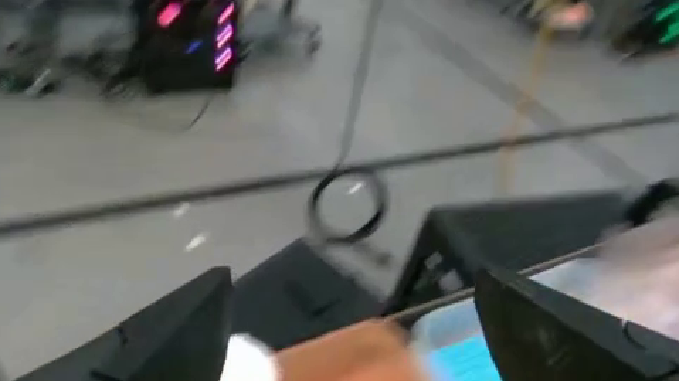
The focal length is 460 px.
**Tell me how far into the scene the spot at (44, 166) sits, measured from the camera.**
~1.7 m.

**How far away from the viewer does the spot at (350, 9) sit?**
~3.8 m.

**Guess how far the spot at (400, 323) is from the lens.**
~0.3 m.

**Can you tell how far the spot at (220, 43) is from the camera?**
~2.3 m.

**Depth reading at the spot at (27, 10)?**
~2.2 m.

